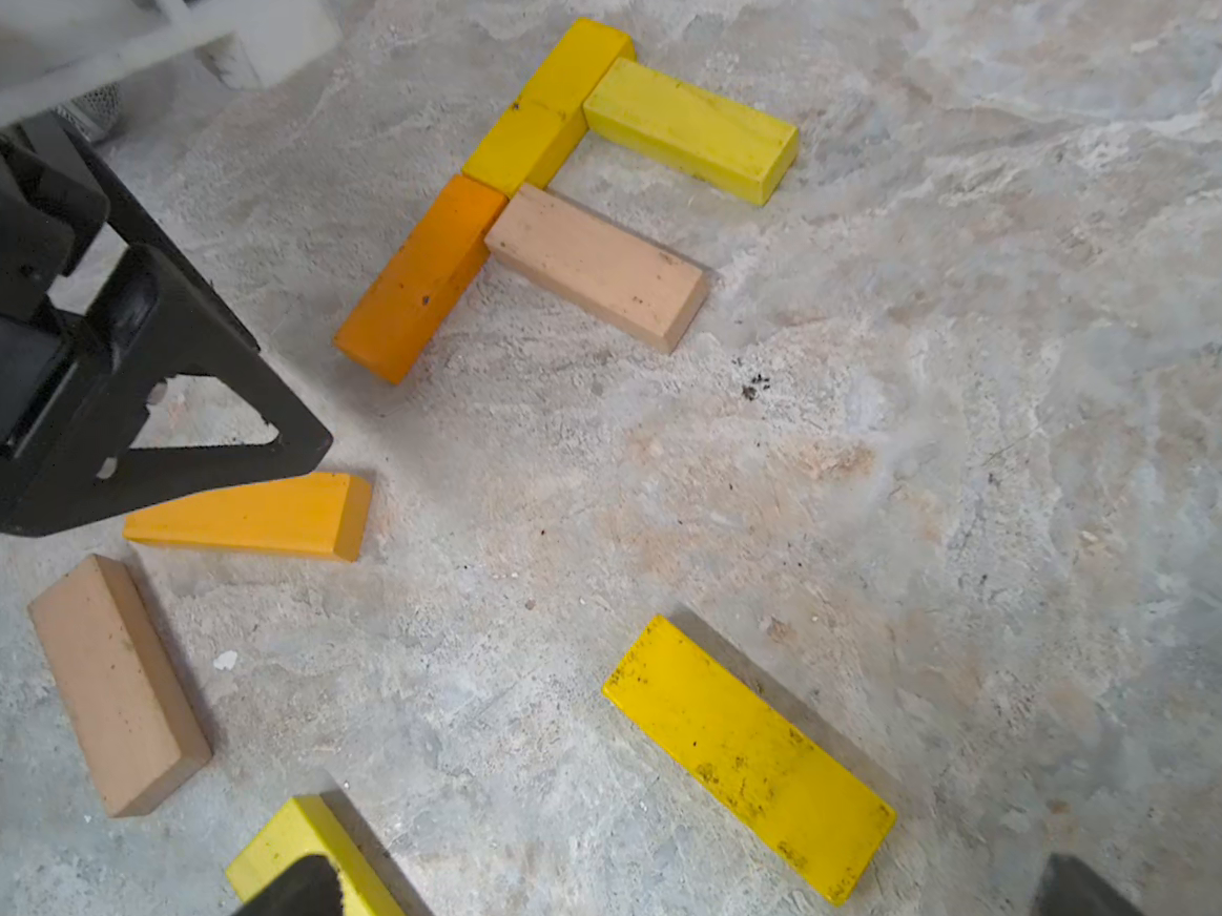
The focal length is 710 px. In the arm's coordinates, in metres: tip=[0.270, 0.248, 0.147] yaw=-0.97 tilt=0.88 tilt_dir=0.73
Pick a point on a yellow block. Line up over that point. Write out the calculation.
Yellow block: pixel (745, 757)
Where the gripper would land: (743, 844)
Error right in the picture: about 0.002 m
Error up in the picture: about 0.023 m
Picture right, in the arm's axes = (cos(yaw), sin(yaw)) = (cos(-0.97), sin(-0.97)) = (0.565, -0.825)
Picture up, in the arm's axes = (-sin(yaw), cos(yaw)) = (0.825, 0.565)
Move = error right * picture right + error up * picture up = 0.002 * (0.565, -0.825) + 0.023 * (0.825, 0.565) = (0.020, 0.011) m
New position = tip + move = (0.270, 0.248) + (0.020, 0.011) = (0.290, 0.259) m
Length of the move = sqrt(0.020^2 + 0.011^2) = 0.023 m
Lined up to begin with (within 0.02 m)? 0.023 >= 0.02, so no
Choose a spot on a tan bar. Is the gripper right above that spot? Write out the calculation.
Tan bar: pixel (598, 264)
Where the gripper would land: (743, 844)
Error right in the picture: about -0.052 m
Error up in the picture: about 0.195 m
Picture right, in the arm's axes = (cos(yaw), sin(yaw)) = (cos(-0.97), sin(-0.97)) = (0.565, -0.825)
Picture up, in the arm's axes = (-sin(yaw), cos(yaw)) = (0.825, 0.565)
Move = error right * picture right + error up * picture up = -0.052 * (0.565, -0.825) + 0.195 * (0.825, 0.565) = (0.131, 0.153) m
New position = tip + move = (0.270, 0.248) + (0.131, 0.153) = (0.401, 0.401) m
Length of the move = sqrt(0.131^2 + 0.153^2) = 0.201 m
Lined up (within 0.02 m)? 0.201 >= 0.02, so no
